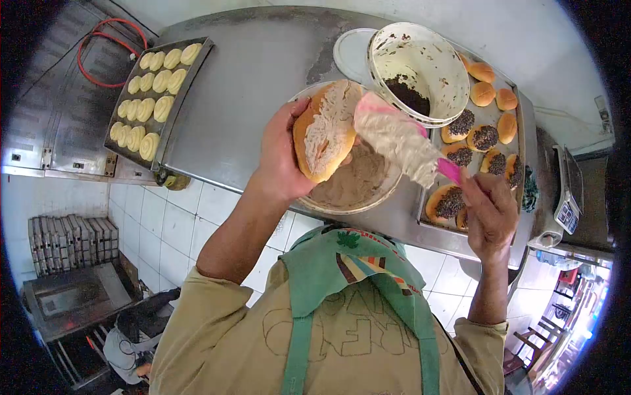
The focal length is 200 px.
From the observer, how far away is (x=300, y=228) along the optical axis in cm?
140.0

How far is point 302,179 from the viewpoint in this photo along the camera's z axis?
0.805 ft

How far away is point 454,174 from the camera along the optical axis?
0.608 feet

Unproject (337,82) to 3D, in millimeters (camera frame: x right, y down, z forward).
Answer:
(32, -136, 220)

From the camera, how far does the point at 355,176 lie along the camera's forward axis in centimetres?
40.6

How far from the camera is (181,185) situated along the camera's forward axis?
140.8cm

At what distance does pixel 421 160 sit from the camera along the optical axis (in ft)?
0.621

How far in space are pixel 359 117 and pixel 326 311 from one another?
0.729 feet

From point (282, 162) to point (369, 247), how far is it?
21.6 cm

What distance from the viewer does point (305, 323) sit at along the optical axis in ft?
0.622

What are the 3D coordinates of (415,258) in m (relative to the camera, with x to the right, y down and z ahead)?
(0.723, 0.451, 1.219)

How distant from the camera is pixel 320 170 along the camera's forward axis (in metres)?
0.227

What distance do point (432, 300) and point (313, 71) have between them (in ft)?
5.668

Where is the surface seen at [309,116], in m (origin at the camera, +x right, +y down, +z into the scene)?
(-0.002, -0.086, 0.213)

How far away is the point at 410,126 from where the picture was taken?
19.1cm
